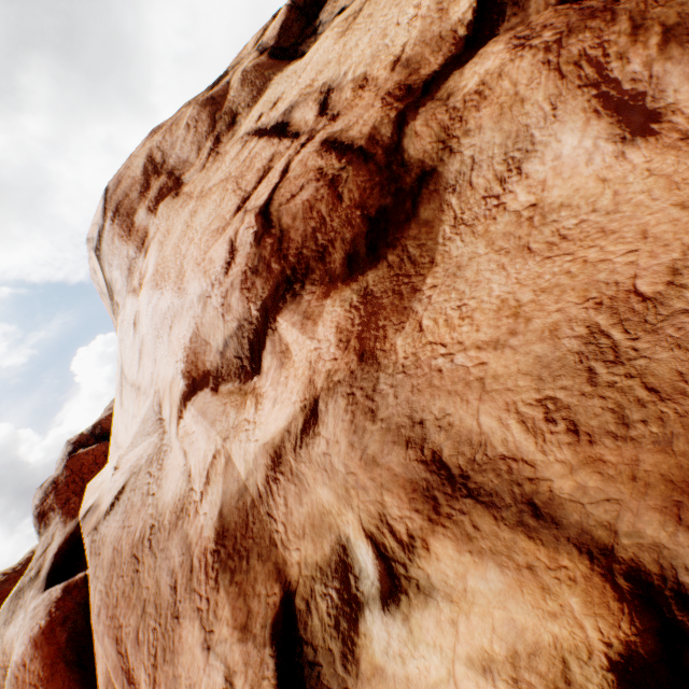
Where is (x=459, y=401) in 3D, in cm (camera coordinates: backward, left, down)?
(-189, -63, 31)

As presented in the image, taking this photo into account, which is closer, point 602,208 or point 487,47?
point 602,208

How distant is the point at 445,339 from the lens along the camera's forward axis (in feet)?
7.20

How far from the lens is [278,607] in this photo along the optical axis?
2553 millimetres

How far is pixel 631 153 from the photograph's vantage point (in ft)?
7.07

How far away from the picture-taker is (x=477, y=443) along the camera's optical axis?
170 cm

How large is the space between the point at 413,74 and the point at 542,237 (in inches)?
97.9

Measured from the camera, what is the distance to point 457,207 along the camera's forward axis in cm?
289

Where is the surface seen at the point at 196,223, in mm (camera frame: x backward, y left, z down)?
(-5344, 2296, -1879)

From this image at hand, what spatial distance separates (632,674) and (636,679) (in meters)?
0.02

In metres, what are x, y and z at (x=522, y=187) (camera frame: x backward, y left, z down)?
(-2.57, -1.33, -1.17)

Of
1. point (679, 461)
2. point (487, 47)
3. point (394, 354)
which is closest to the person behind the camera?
point (679, 461)

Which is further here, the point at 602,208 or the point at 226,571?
the point at 226,571

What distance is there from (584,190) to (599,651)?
8.24 feet

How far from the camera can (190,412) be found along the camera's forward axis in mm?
3678

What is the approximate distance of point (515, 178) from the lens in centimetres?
263

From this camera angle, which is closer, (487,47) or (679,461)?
(679,461)

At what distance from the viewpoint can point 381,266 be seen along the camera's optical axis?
3068 mm

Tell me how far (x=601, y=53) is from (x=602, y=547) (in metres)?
3.19

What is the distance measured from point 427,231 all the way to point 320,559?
270 centimetres

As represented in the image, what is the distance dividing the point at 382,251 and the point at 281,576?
2781 mm

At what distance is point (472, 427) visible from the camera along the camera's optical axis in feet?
5.78

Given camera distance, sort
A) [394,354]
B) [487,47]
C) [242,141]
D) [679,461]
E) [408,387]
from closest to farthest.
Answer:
[679,461]
[408,387]
[394,354]
[487,47]
[242,141]
